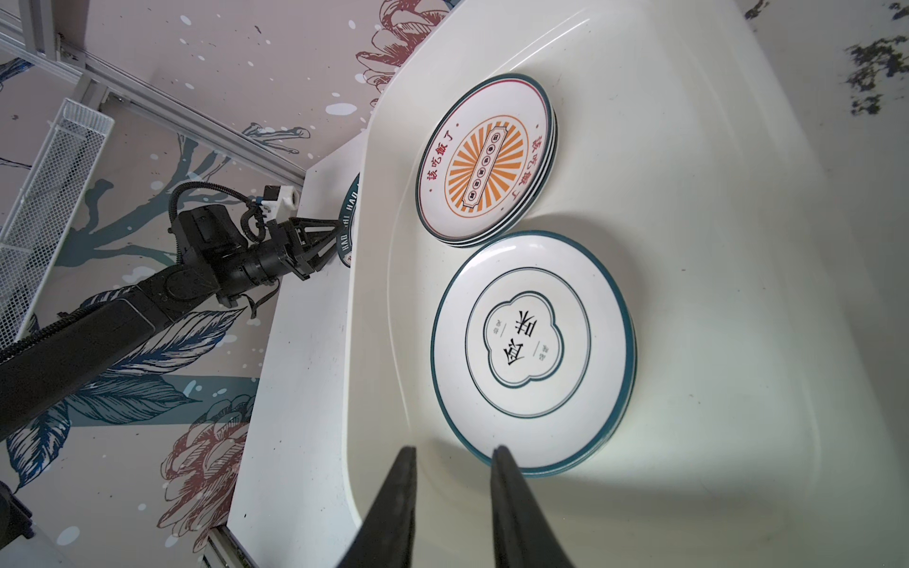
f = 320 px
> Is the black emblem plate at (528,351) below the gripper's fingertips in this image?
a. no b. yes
a.
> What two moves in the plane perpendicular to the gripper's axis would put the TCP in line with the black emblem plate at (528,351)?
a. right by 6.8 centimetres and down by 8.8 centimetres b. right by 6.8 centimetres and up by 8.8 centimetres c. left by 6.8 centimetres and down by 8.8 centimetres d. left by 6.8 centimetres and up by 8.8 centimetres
a.
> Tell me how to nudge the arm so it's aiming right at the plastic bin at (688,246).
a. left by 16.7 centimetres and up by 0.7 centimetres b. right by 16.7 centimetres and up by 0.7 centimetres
b.
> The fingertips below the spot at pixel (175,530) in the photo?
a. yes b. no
b.
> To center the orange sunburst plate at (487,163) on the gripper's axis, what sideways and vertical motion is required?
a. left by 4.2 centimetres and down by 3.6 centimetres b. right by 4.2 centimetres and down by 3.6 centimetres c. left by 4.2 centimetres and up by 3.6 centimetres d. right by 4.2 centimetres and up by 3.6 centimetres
d.
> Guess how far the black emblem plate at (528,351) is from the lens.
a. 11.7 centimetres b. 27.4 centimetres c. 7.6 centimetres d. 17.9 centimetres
b.
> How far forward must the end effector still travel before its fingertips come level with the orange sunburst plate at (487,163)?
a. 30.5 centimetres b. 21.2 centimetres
a.
